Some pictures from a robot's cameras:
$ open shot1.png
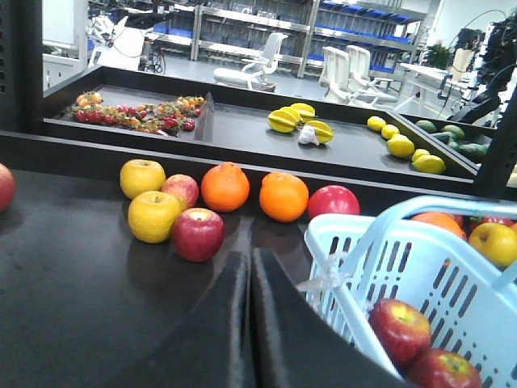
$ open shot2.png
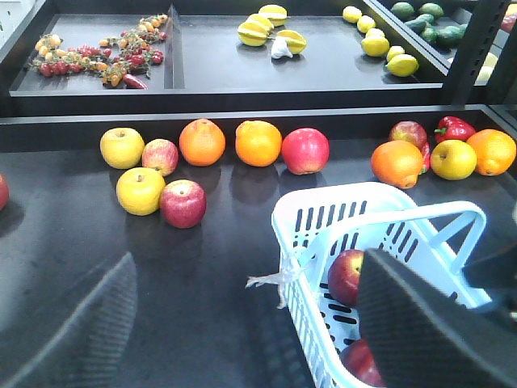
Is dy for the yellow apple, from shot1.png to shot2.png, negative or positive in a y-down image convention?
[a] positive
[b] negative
b
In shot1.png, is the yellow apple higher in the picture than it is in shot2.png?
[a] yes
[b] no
b
